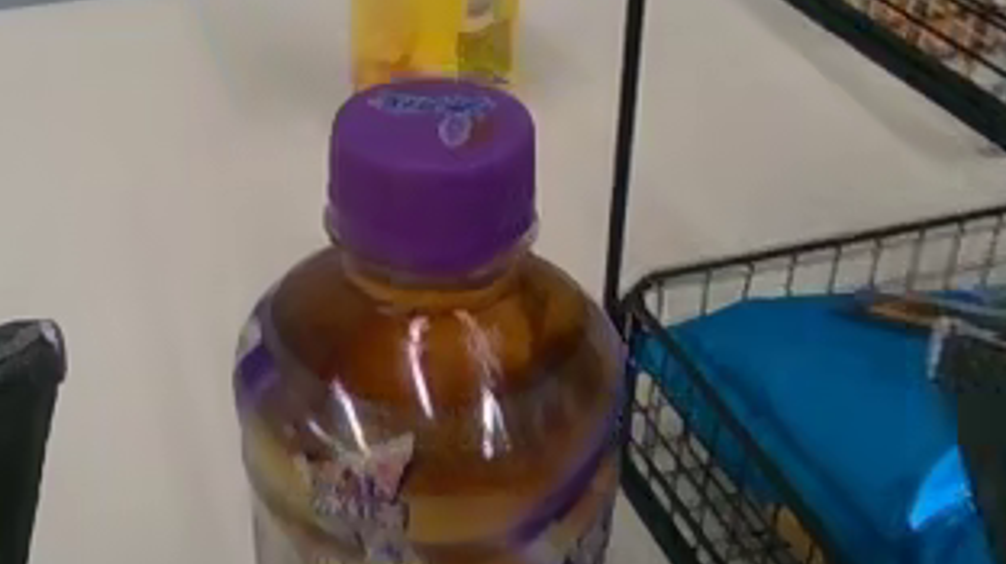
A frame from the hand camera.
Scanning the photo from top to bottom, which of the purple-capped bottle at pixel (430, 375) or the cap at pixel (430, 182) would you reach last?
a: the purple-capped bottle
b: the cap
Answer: a
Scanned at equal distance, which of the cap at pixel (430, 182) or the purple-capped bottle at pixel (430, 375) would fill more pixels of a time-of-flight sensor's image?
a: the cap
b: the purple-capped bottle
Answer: b
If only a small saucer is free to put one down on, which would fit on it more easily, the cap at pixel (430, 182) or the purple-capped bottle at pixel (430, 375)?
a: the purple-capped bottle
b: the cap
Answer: b
